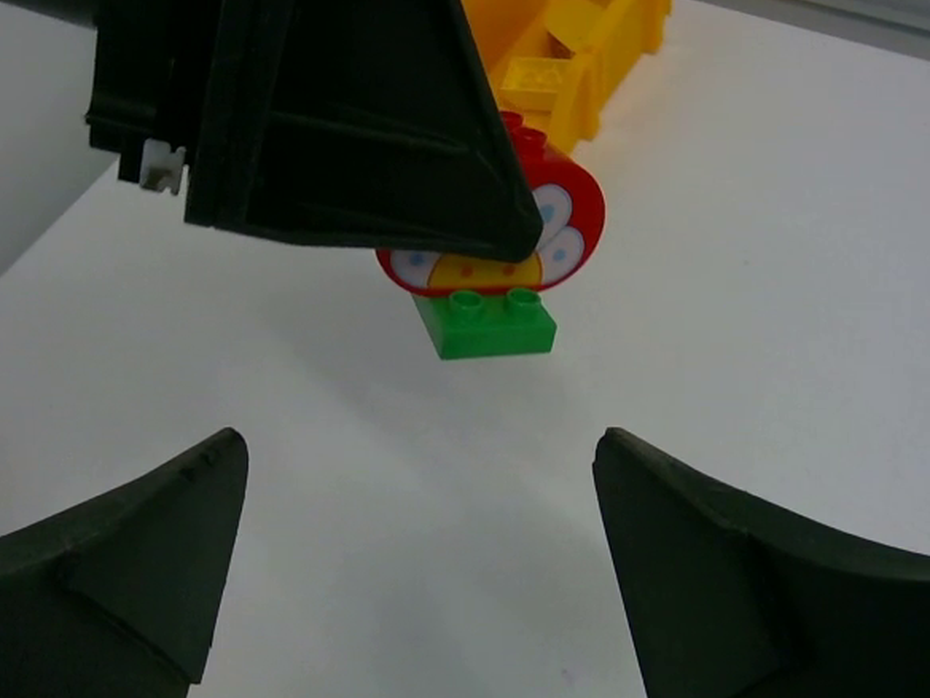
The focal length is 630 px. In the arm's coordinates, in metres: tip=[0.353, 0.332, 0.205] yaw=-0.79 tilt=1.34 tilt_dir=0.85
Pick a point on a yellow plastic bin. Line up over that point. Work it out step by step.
Yellow plastic bin: at (564, 27)
Where the gripper would land: (543, 574)
Gap right in the image ≈ 0.059 m
Gap up in the image ≈ 0.398 m
Image right, in the arm's axes = (cos(yaw), sin(yaw)) = (cos(-0.79), sin(-0.79)) = (0.704, -0.710)
Image up, in the arm's axes = (-sin(yaw), cos(yaw)) = (0.710, 0.704)
Move = gap right × image right + gap up × image up = 0.059 × (0.704, -0.710) + 0.398 × (0.710, 0.704) = (0.324, 0.238) m
Goal = tip + move = (0.353, 0.332) + (0.324, 0.238) = (0.677, 0.570) m
Distance to move = √(0.324² + 0.238²) = 0.402 m
Lined up to begin with (within 0.02 m)? 0.402 ≥ 0.02, so no
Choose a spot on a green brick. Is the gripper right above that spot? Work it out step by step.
Green brick: at (472, 325)
Where the gripper would land: (543, 574)
Gap right in the image ≈ 0.014 m (as if seen from straight overhead; perspective puts the point's pixel left of the landing spot)
Gap up in the image ≈ 0.030 m
Image right, in the arm's axes = (cos(yaw), sin(yaw)) = (cos(-0.79), sin(-0.79)) = (0.704, -0.710)
Image up, in the arm's axes = (-sin(yaw), cos(yaw)) = (0.710, 0.704)
Move = gap right × image right + gap up × image up = 0.014 × (0.704, -0.710) + 0.030 × (0.710, 0.704) = (0.031, 0.011) m
Goal = tip + move = (0.353, 0.332) + (0.031, 0.011) = (0.384, 0.343) m
Distance to move = √(0.031² + 0.011²) = 0.033 m
Lined up (within 0.02 m)? 0.033 ≥ 0.02, so no
